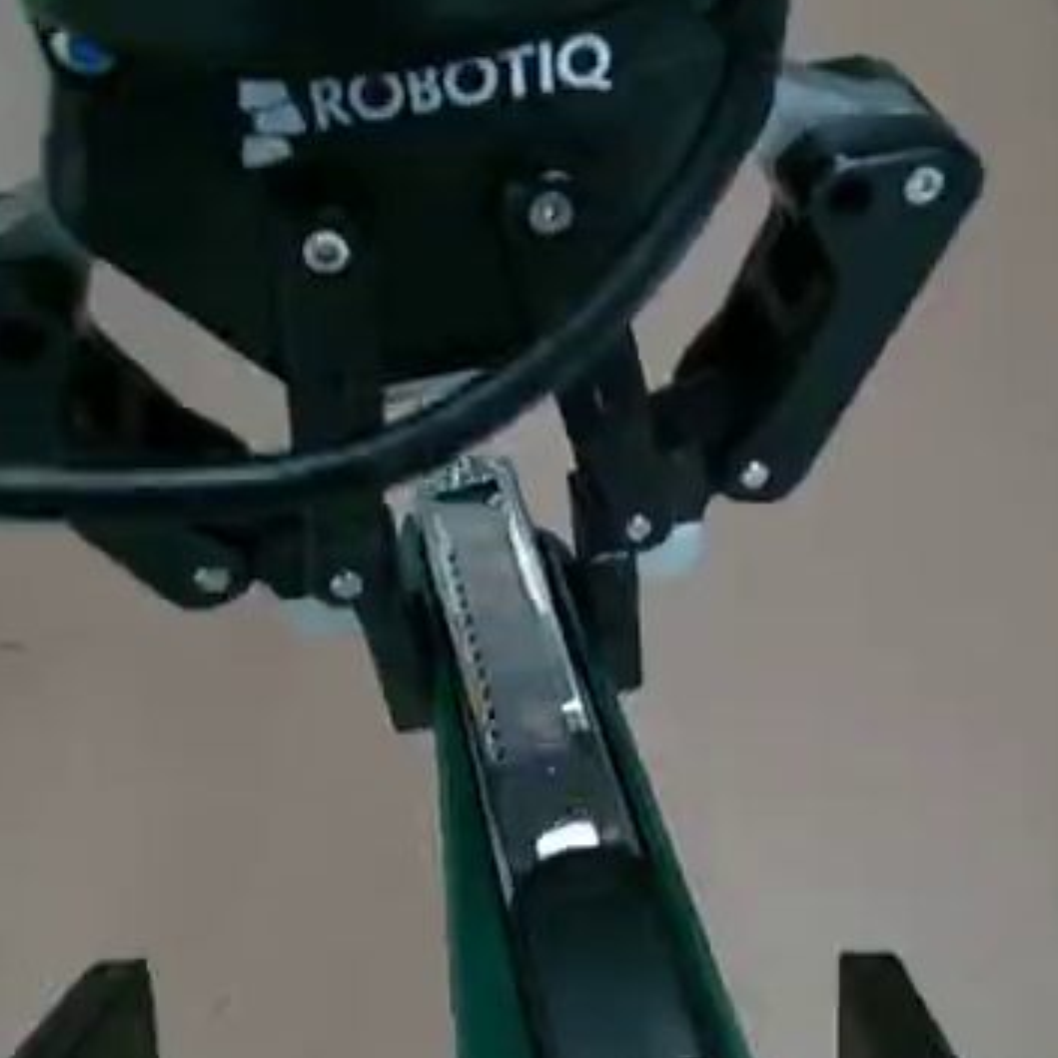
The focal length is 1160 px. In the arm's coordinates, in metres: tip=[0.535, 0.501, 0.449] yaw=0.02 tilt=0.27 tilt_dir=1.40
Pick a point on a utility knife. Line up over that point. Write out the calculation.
Utility knife: pixel (561, 942)
Where the gripper would land: (506, 963)
Offset right in the picture ≈ 0.006 m
Offset up in the picture ≈ 0.009 m
Picture right, in the arm's axes = (cos(yaw), sin(yaw)) = (cos(0.02), sin(0.02)) = (1.000, 0.020)
Picture up, in the arm's axes = (-sin(yaw), cos(yaw)) = (-0.020, 1.000)
Move = offset right × picture right + offset up × picture up = 0.006 × (1.000, 0.020) + 0.009 × (-0.020, 1.000) = (0.006, 0.009) m
Goal = tip + move = (0.535, 0.501) + (0.006, 0.009) = (0.541, 0.510) m
Length of the move = √(0.006² + 0.009²) = 0.011 m
Lined up before the move (within 0.02 m)? 0.011 < 0.02, so yes
